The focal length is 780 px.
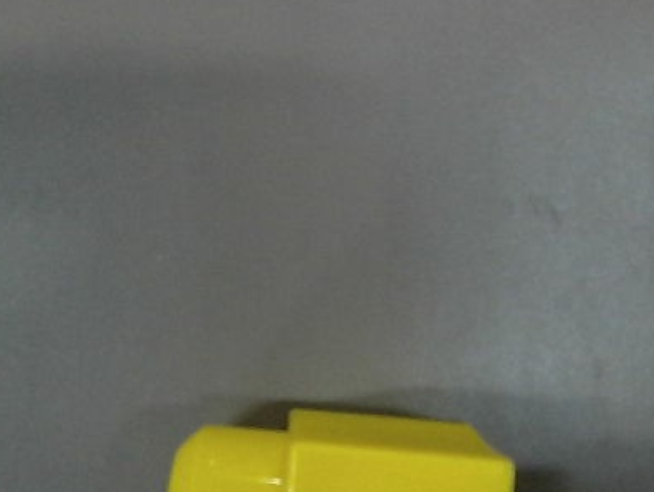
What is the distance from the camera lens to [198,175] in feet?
0.51

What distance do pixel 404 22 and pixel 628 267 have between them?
0.225ft

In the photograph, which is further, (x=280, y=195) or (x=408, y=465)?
(x=280, y=195)

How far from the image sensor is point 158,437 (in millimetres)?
156

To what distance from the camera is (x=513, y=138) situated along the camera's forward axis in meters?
0.16

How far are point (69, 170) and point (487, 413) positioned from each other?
9.8 cm

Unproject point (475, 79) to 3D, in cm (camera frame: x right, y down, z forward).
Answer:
(3.0, -3.4, 16.1)

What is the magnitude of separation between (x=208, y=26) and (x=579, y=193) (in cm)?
8.3

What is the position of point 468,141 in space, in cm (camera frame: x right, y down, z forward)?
(2.9, -2.1, 16.1)

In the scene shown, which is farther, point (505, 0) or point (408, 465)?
point (505, 0)

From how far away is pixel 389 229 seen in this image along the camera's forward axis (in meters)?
0.16

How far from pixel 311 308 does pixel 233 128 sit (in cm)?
4.0

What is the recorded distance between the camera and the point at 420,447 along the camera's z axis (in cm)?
13.6

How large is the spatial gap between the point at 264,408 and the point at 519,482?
0.182 feet

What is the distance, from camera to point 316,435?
0.14 m

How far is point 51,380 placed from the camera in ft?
0.51

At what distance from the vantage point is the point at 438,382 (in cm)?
16.0

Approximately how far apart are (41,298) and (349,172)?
0.07 metres

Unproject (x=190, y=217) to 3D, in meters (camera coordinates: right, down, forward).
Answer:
(-0.028, -0.006, 0.157)

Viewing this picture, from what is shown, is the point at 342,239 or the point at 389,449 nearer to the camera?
the point at 389,449

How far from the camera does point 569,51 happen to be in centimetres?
16.2
